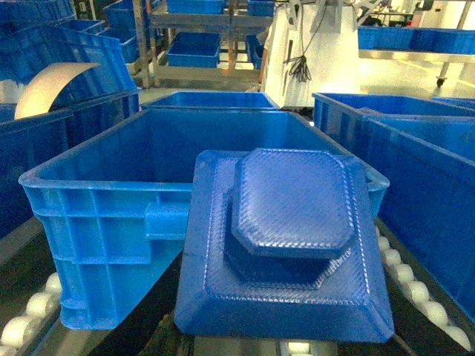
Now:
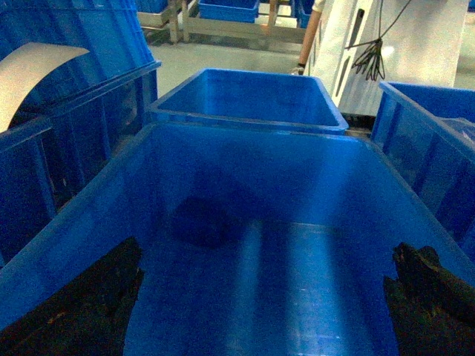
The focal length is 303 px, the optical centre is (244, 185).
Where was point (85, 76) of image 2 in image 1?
[90, 88]
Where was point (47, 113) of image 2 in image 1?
[68, 107]
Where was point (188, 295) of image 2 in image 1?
hidden
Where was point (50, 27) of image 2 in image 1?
[68, 55]
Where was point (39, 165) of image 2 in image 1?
[65, 141]
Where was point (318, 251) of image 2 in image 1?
hidden
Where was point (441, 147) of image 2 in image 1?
[346, 120]
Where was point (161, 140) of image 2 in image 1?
[151, 120]
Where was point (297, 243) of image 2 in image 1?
hidden
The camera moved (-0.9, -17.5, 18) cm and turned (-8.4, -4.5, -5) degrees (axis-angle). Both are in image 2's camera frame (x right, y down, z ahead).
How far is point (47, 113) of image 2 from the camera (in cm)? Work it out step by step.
Same point in image 1: (68, 107)
Lens distortion: small
Corrected for the turn = (68, 107) rotated by (8.4, 4.5, 5) degrees = (100, 47)
Parallax in y = 47 − 113 = -66 px
Pixels from centre = 47 − 185 = -138 px
Depth = (focal length × move down − pixels from centre × move ahead) / parallax = (303 × (-17.5) − (-138) × 18) / (-66) = (-5302.5 − (-2484)) / (-66) = -2818.5 / (-66) = 42.7 cm
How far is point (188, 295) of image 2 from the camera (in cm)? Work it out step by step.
Same point in image 1: hidden, so can't triangulate
Depth ≈ 37.3 cm
